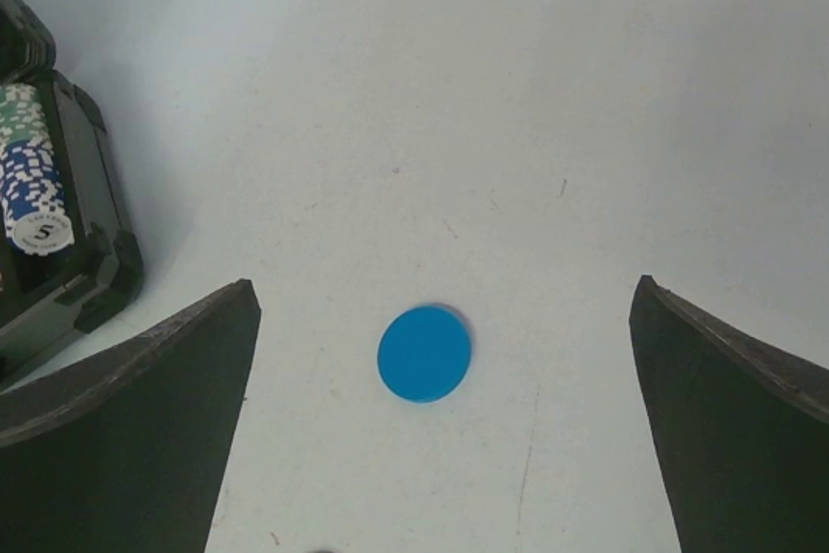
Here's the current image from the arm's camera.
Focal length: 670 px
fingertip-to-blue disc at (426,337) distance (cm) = 20.8
